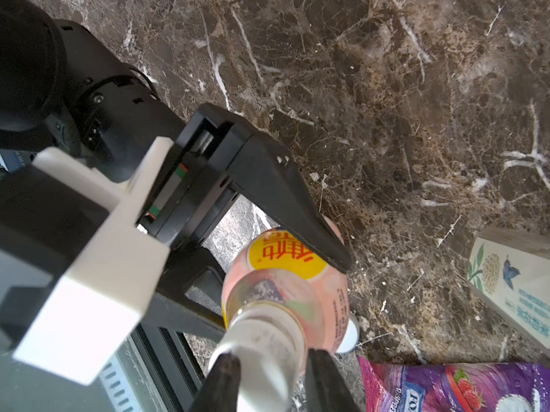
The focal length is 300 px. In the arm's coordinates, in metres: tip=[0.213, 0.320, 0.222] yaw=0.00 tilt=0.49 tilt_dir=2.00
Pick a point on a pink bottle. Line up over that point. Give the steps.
Pink bottle: pixel (282, 302)
Going straight down, the gripper lands at: (276, 366)
Gap right in the image ~ -0.004 m
Gap up in the image ~ 0.009 m
Image right, in the arm's axes = (cos(yaw), sin(yaw)) = (cos(0.00), sin(0.00)) = (1.000, 0.000)
Image up, in the arm's axes = (-sin(yaw), cos(yaw)) = (0.000, 1.000)
Move = gap right * image right + gap up * image up = -0.004 * (1.000, 0.000) + 0.009 * (0.000, 1.000) = (-0.004, 0.009) m
New position = tip + move = (0.213, 0.320) + (-0.004, 0.009) = (0.209, 0.329) m
Length of the move = sqrt((-0.004)**2 + 0.009**2) = 0.010 m
Lined up to begin with (within 0.02 m)? 0.010 < 0.02, so yes
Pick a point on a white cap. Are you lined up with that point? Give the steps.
White cap: pixel (265, 379)
Going straight down, the gripper lands at: (276, 366)
Gap right in the image ~ -0.004 m
Gap up in the image ~ -0.004 m
Image right, in the arm's axes = (cos(yaw), sin(yaw)) = (cos(0.00), sin(0.00)) = (1.000, 0.000)
Image up, in the arm's axes = (-sin(yaw), cos(yaw)) = (0.000, 1.000)
Move = gap right * image right + gap up * image up = -0.004 * (1.000, 0.000) + (-0.004) * (0.000, 1.000) = (-0.004, -0.004) m
New position = tip + move = (0.213, 0.320) + (-0.004, -0.004) = (0.209, 0.316) m
Length of the move = sqrt((-0.004)**2 + (-0.004)**2) = 0.006 m
Lined up (within 0.02 m)? 0.006 < 0.02, so yes
